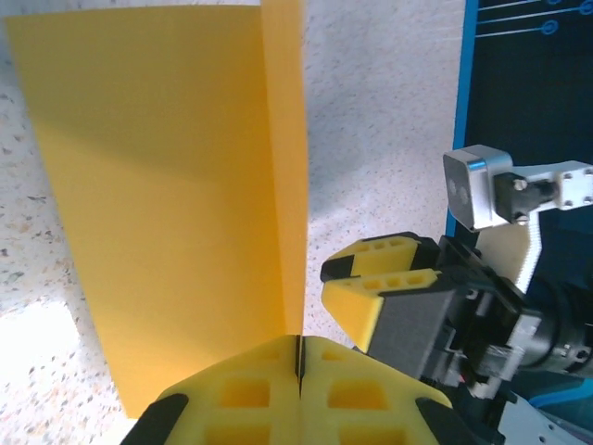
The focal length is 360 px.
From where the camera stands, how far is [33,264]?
16.3 cm

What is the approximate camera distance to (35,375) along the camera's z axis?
173 mm

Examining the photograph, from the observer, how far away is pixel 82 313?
0.184 m

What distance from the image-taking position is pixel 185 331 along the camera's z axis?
0.170 meters

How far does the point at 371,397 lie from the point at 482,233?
181mm

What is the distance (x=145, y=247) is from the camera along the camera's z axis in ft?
0.515

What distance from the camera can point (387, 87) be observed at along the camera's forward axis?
1.219 ft

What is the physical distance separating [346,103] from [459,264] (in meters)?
0.179

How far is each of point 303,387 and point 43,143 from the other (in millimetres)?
149

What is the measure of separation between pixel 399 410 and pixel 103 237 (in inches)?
5.68

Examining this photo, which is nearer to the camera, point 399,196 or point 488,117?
point 399,196

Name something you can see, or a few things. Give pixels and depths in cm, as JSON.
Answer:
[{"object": "sheet", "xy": [167, 205], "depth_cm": 15.1}]

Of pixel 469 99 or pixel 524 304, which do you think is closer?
pixel 524 304

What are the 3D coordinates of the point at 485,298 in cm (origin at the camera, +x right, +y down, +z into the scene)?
(9.8, 3.9, 18.5)

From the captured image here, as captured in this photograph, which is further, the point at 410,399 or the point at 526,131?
the point at 526,131

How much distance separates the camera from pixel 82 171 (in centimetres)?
14.9

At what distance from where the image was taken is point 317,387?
0.066m

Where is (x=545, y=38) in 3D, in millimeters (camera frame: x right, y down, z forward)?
(347, -256, 498)
